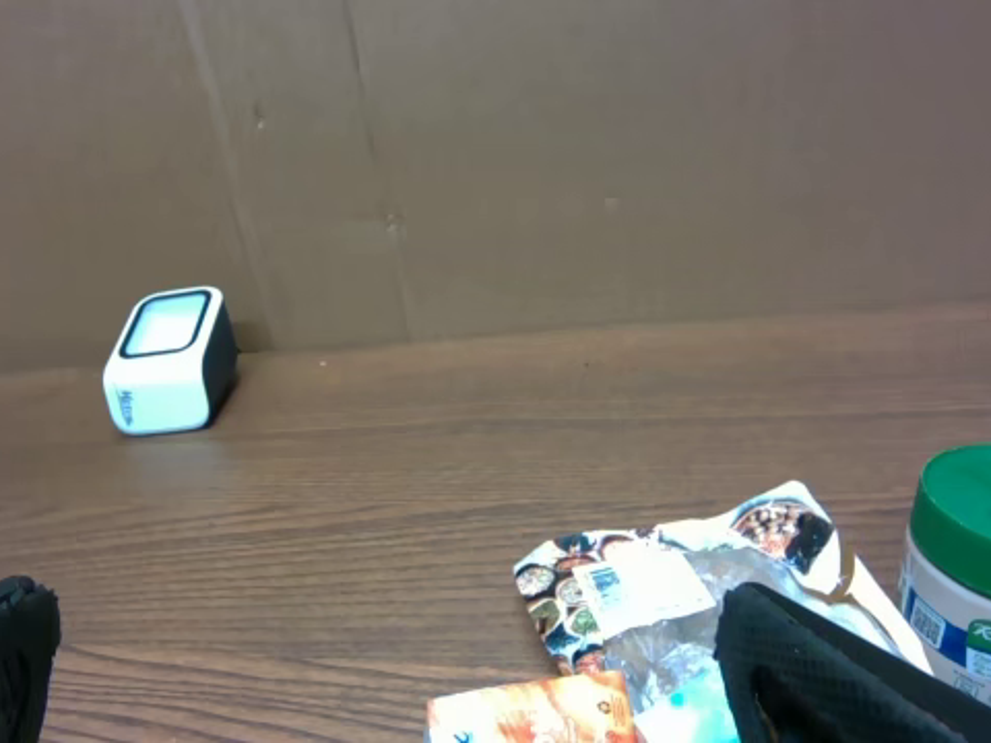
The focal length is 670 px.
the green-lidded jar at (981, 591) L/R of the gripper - right
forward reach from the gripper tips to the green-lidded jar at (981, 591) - 10.1 centimeters
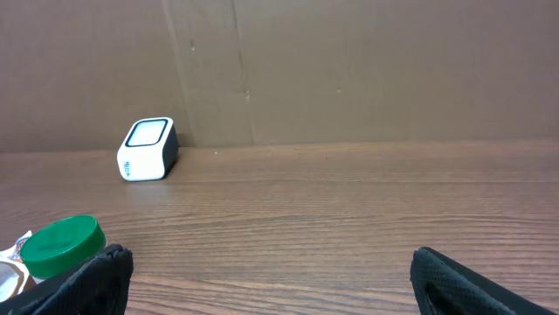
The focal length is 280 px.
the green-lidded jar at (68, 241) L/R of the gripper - left
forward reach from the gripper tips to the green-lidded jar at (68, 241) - 14.1 centimeters
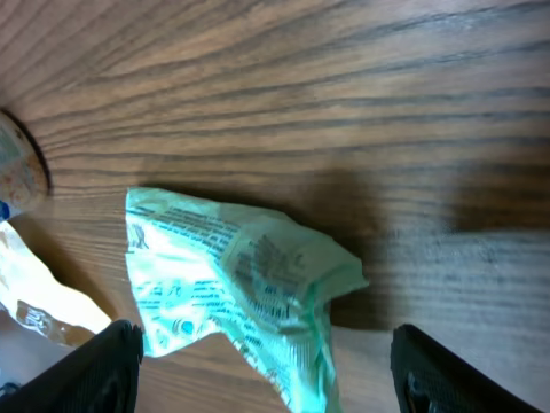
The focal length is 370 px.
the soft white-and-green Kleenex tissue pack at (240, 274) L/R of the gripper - left
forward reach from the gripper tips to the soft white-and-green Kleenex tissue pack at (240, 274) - 2.4 centimeters
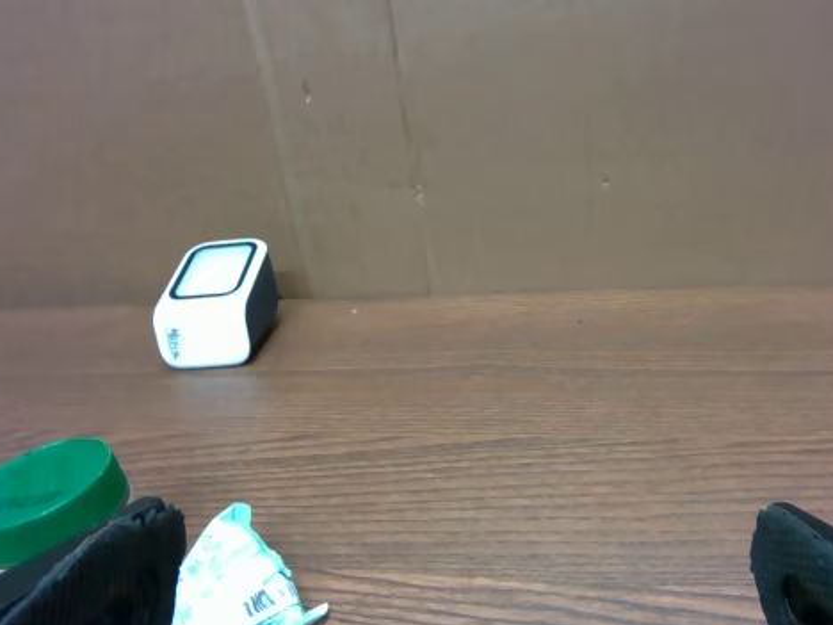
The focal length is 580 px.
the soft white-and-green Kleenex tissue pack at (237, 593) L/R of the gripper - left
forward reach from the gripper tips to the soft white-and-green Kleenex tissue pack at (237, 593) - 12.3 centimeters
